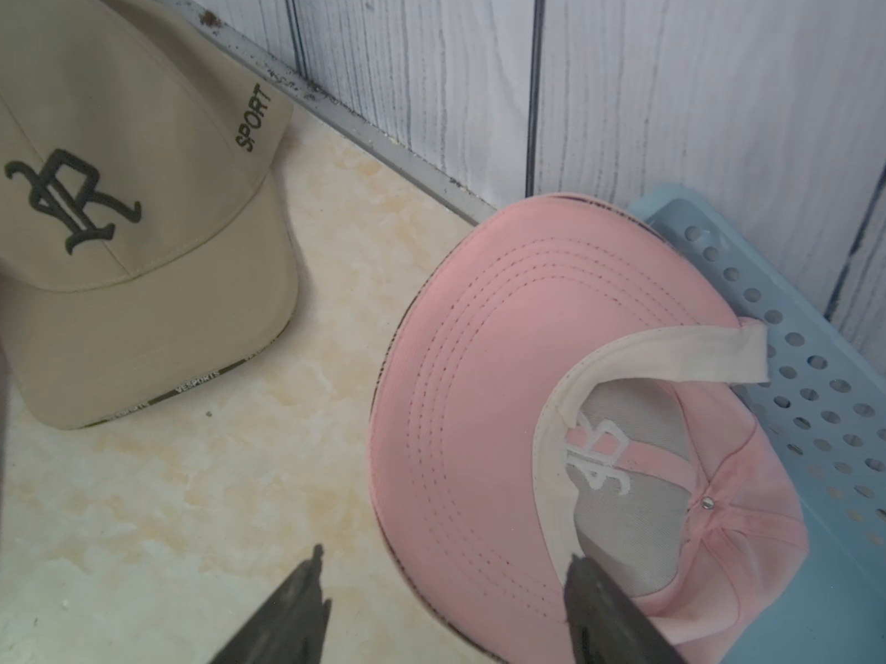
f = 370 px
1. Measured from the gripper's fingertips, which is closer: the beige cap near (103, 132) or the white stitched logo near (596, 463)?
white stitched logo
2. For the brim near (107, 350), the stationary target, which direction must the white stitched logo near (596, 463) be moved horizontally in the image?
left
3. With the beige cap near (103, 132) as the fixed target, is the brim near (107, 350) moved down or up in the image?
up
